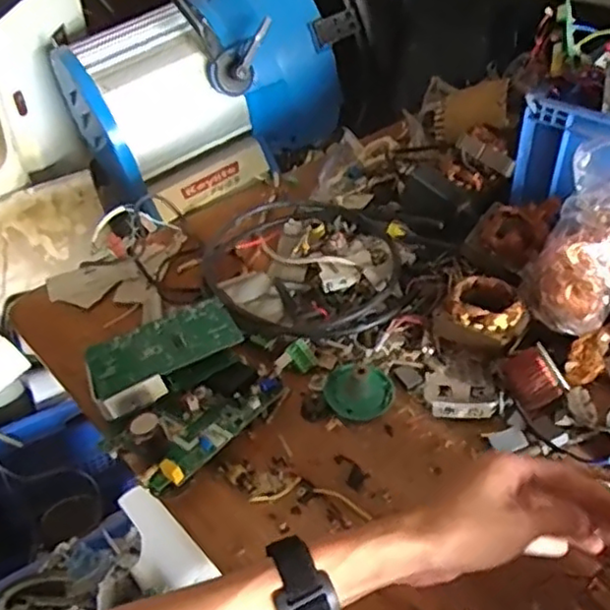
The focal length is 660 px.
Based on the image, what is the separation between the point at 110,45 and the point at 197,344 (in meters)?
0.709

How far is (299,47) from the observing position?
1.125 metres

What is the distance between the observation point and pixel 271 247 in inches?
33.49

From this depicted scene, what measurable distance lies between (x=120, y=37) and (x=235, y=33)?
0.202 metres

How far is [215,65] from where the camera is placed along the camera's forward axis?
107.9 cm

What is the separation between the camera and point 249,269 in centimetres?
82.5

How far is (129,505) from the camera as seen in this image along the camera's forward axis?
0.890m

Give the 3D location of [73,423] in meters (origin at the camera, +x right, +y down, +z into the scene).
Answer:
(-0.422, 0.216, 1.202)

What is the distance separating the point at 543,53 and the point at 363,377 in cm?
42.7

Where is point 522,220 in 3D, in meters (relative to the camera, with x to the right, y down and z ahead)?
(0.246, -0.095, 0.743)

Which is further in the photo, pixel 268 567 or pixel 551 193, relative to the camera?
pixel 551 193

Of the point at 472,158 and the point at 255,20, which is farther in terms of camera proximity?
the point at 255,20

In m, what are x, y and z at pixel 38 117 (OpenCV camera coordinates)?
(-0.476, -0.335, 1.187)

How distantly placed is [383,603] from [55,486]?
937 mm

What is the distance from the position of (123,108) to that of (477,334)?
0.748 meters

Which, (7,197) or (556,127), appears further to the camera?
(7,197)

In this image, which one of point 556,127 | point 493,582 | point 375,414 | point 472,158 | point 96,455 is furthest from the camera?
point 96,455

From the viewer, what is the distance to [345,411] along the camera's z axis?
2.074ft

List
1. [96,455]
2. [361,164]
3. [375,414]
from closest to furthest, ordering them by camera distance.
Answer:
[375,414] < [361,164] < [96,455]

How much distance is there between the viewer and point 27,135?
1182 mm

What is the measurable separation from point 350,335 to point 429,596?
277mm

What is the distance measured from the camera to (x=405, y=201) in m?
0.845

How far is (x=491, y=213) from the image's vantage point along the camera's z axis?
29.65 inches
